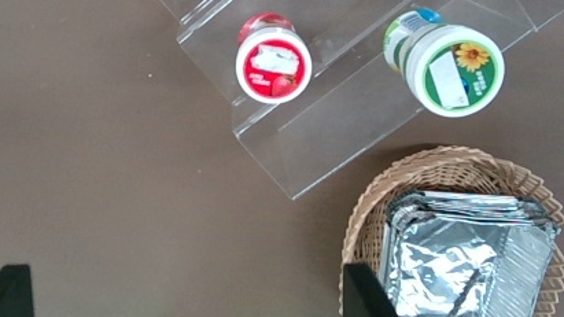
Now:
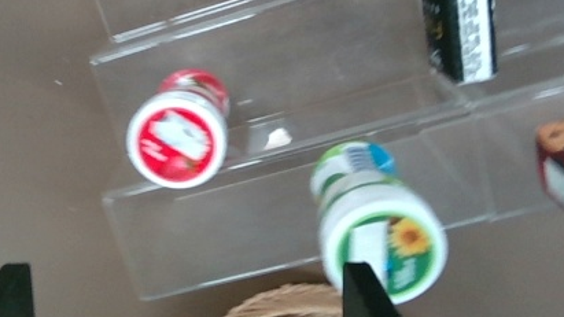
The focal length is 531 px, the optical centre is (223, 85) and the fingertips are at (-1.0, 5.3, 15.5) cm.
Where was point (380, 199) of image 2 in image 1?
[440, 37]
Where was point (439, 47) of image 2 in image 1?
out of view
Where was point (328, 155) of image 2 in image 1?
[389, 31]
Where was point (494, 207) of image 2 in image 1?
[534, 21]
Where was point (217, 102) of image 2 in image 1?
[289, 28]
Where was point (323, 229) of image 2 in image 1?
[407, 79]
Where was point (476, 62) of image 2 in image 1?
out of view
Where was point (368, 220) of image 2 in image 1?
[437, 55]
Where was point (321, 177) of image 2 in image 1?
[390, 49]
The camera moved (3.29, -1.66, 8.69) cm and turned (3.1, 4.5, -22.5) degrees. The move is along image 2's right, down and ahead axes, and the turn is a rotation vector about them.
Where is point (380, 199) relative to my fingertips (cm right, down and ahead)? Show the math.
Match in image 1: (440, 37)
Lens distortion: small
With the camera's turn undone = (440, 37) rotated by (-3.1, -4.5, 22.5) degrees = (390, 142)
Shift in y = 142 - 199 = -57 px
Pixels from centre = 142 - 85 = 57 px
Depth = (focal length × move down - pixels from centre × move ahead) / shift = (531 × (-1.66) - 57 × 8.69) / (-57) = (-881.46 - 495.33) / (-57) = -1376.79 / (-57) = 24.2 cm
Right of the camera = (x - centre x) × depth / focal length = (380 - 223) × 24.2 / 531 = 7.2 cm
Down from the camera = (y - centre y) × depth / focal length = (199 - 85) × 24.2 / 531 = 5.2 cm
Offset = (right, down, depth) - fingertips = (7.2, 5.2, 24.2) - (-1.0, 5.3, 15.5) = (8.2, -0.1, 8.7) cm
Between the fingers? no
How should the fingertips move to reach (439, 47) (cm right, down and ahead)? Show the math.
Match in image 1: out of view, so can't triangulate
Estimated depth ≈ 32.3 cm
Right of the camera ≈ 13.3 cm
Down from the camera ≈ -2.4 cm
Offset = (right, down, depth) - fingertips = (13.3, -2.4, 32.3) - (-1.0, 5.3, 15.5) = (14.3, -7.7, 16.8) cm
Between the fingers? no
